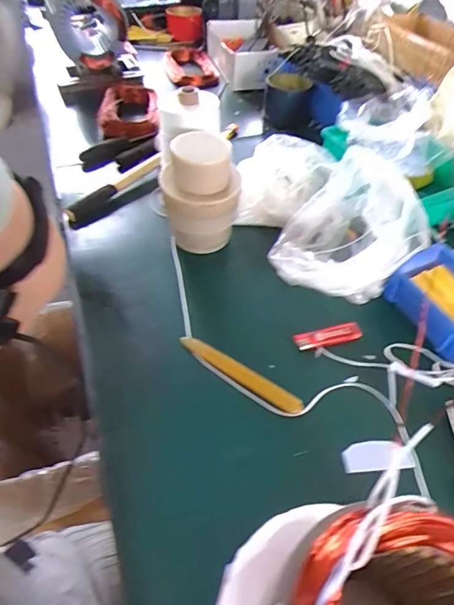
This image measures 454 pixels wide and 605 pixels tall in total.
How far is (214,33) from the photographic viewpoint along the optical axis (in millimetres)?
1101

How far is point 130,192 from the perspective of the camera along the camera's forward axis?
722mm

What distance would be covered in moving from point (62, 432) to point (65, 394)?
11.2cm

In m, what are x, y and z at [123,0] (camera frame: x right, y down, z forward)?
(-0.291, -0.851, 1.154)

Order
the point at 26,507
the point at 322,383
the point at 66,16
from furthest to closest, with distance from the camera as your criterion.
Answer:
the point at 66,16 → the point at 26,507 → the point at 322,383

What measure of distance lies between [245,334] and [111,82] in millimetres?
769

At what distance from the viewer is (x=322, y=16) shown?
1.119m

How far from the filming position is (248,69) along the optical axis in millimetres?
975

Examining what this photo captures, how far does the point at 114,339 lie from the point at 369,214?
14.41 inches

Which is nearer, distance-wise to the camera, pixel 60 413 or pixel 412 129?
pixel 412 129

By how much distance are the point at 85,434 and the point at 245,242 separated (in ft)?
2.714

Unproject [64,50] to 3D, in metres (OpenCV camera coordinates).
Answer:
(-0.398, -0.615, 1.000)

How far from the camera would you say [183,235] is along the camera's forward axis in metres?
0.589

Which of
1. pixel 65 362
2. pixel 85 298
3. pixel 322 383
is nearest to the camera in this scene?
pixel 322 383

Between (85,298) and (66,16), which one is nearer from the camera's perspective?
(85,298)

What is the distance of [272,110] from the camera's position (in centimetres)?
91.5

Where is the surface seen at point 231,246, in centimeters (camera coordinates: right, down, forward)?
(0.7, -8.7, 64.3)

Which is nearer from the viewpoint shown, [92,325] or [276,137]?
[92,325]

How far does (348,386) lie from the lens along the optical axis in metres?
0.485

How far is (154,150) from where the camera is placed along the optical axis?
76.3cm

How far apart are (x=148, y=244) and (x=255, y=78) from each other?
60.1 centimetres

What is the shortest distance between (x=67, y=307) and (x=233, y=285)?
1.622 ft

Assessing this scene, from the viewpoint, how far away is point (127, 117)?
861mm
